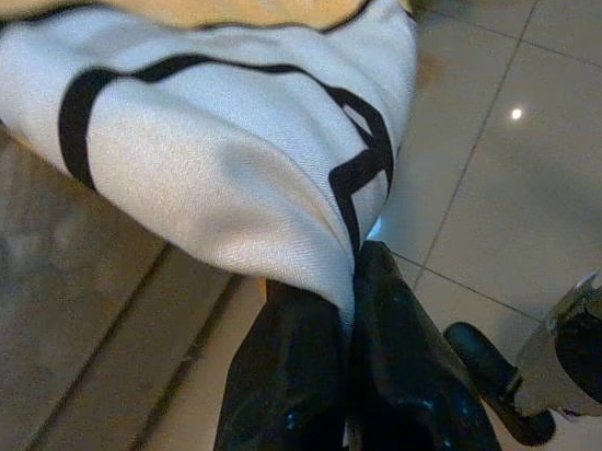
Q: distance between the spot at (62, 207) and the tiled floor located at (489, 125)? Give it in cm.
roughly 76.6 cm
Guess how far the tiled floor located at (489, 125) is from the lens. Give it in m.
The depth is 0.822 m.
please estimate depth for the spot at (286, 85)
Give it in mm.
Roughly 95 mm.
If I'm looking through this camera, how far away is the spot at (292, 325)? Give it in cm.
That's 6.5 cm.
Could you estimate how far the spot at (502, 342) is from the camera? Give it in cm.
The camera is 68.6 cm from the spot at (502, 342).
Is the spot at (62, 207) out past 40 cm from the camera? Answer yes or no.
No.
